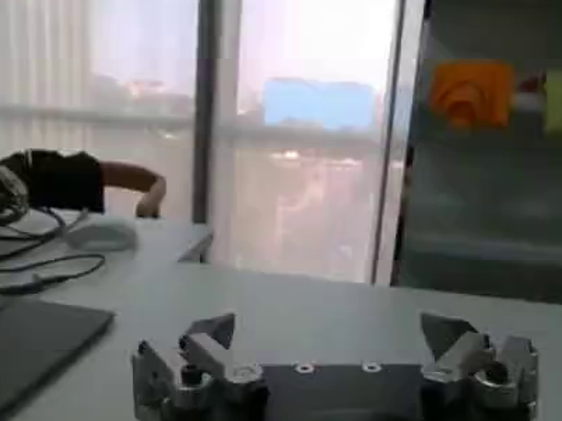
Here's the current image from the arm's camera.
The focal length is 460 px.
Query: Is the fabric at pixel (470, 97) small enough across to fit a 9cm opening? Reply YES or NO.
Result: NO.
